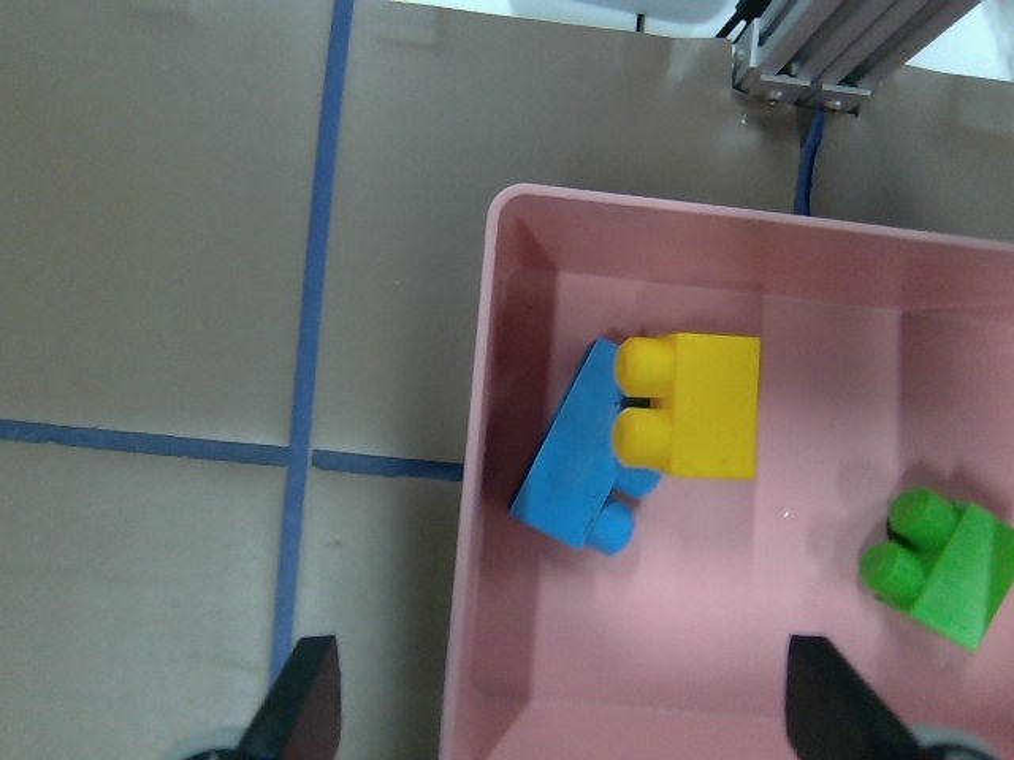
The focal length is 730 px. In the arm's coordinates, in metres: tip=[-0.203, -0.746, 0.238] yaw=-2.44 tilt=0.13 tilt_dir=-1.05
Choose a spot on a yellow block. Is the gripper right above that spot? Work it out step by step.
Yellow block: at (699, 379)
Going straight down, the gripper lands at: (528, 510)
Offset right in the picture ~ 0.073 m
Offset up in the picture ~ 0.061 m
Picture right, in the arm's axes = (cos(yaw), sin(yaw)) = (cos(-2.44), sin(-2.44)) = (-0.764, -0.645)
Picture up, in the arm's axes = (-sin(yaw), cos(yaw)) = (0.645, -0.764)
Move = offset right * picture right + offset up * picture up = 0.073 * (-0.764, -0.645) + 0.061 * (0.645, -0.764) = (-0.016, -0.094) m
New position = tip + move = (-0.203, -0.746) + (-0.016, -0.094) = (-0.219, -0.840) m
Length of the move = sqrt((-0.016)**2 + (-0.094)**2) = 0.095 m
Lined up (within 0.02 m)? 0.095 >= 0.02, so no
